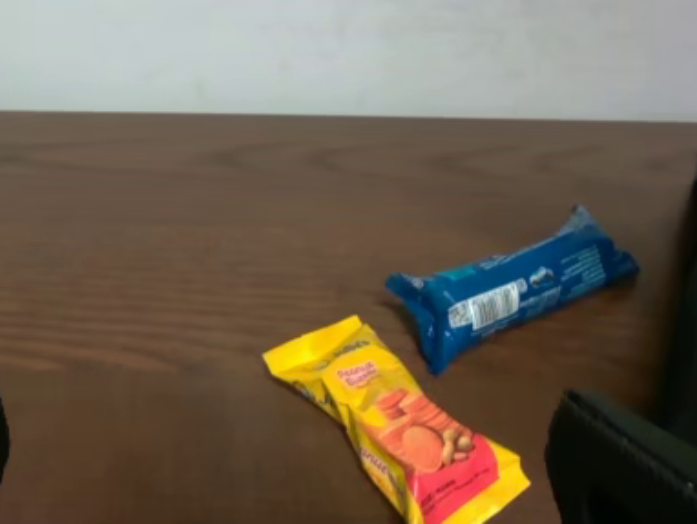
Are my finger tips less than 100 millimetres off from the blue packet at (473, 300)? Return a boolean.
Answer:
false
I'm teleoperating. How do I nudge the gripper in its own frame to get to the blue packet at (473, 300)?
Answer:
right: 107 millimetres, then down: 109 millimetres, then forward: 189 millimetres
